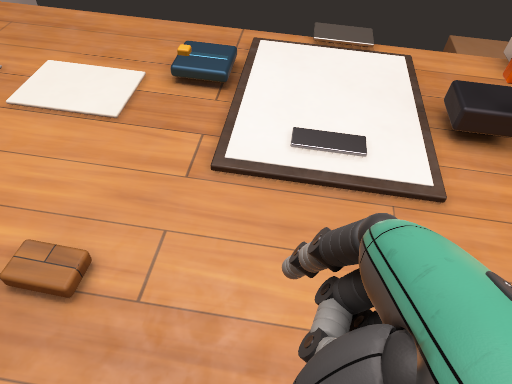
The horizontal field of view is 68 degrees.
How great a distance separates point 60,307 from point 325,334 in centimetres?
41.3

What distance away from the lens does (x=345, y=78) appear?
2.661 ft

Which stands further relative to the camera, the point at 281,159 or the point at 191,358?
the point at 281,159

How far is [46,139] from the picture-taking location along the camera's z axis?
0.666m

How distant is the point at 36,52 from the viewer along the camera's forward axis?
859 millimetres

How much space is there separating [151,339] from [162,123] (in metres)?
0.404

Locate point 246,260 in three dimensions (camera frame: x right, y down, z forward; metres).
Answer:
(-0.013, 0.093, 0.520)

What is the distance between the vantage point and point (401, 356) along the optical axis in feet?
0.285

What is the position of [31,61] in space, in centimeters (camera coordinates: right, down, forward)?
(-49.0, -28.5, 83.3)

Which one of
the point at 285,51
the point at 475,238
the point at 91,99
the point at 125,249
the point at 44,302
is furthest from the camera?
the point at 285,51

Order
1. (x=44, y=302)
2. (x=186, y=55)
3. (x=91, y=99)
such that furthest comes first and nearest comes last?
1. (x=186, y=55)
2. (x=91, y=99)
3. (x=44, y=302)

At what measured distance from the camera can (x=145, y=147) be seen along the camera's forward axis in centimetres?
66.3

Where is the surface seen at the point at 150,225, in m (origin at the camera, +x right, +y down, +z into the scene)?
(-0.152, 0.048, 0.552)

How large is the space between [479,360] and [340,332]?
0.304 feet

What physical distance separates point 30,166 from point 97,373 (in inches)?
14.54

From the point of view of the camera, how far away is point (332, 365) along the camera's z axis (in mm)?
95

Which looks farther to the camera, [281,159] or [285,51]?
[285,51]

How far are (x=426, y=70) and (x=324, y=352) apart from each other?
928 millimetres

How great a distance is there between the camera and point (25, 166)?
0.620 m

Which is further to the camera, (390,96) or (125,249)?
(390,96)

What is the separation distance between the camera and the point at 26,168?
24.28 inches

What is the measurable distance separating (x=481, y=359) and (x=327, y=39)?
3.184 feet

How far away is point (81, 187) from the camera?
59.5 cm
